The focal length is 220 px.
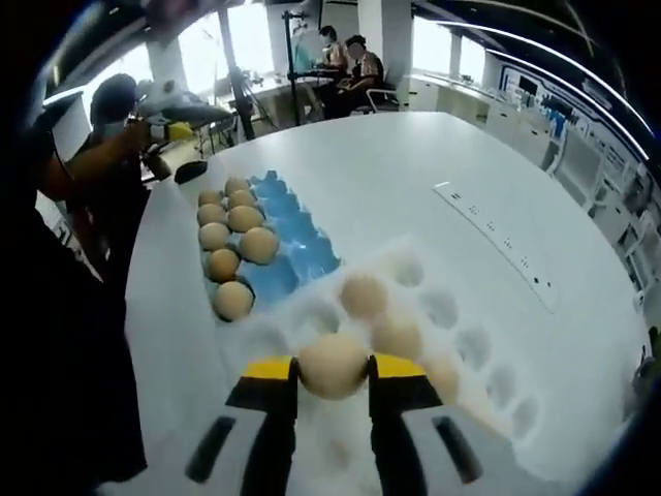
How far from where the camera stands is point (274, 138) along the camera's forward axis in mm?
531

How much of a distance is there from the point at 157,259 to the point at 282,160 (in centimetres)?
32.3

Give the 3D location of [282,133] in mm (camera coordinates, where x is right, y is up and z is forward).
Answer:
(-150, 351, 550)

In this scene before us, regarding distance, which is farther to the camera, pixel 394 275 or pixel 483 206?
pixel 483 206

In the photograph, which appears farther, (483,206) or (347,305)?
(483,206)

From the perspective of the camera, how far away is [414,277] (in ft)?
0.676

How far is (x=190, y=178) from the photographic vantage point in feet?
1.420

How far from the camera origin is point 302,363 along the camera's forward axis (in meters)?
0.101

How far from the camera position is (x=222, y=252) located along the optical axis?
21.3cm

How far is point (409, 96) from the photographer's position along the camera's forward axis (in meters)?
2.878

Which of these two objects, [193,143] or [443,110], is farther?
[193,143]

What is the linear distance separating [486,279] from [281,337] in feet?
0.832

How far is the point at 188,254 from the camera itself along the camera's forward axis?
280 millimetres

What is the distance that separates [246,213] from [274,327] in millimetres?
144

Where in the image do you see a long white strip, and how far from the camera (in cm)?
[496,243], 26.7 cm

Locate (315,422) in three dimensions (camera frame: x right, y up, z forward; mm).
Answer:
(-14, -129, 130)

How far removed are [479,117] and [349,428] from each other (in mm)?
4369

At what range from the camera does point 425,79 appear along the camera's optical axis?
2178mm

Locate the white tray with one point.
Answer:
(485,413)
